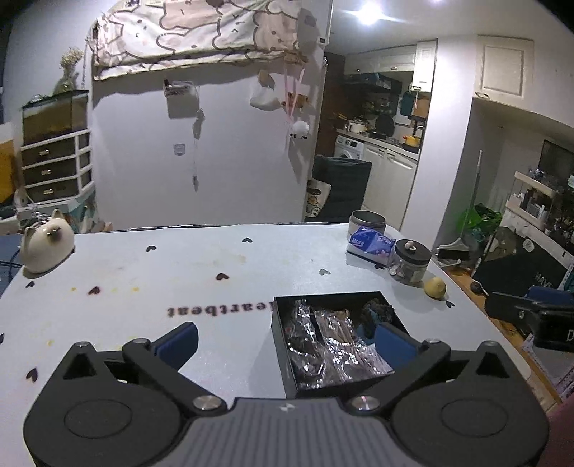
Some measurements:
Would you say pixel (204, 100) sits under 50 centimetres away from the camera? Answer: No.
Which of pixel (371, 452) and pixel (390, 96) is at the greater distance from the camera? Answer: pixel (390, 96)
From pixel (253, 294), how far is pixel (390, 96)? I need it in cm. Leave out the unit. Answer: 316.8
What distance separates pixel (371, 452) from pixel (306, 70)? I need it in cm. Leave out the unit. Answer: 137.7
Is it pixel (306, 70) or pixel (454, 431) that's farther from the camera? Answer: pixel (306, 70)
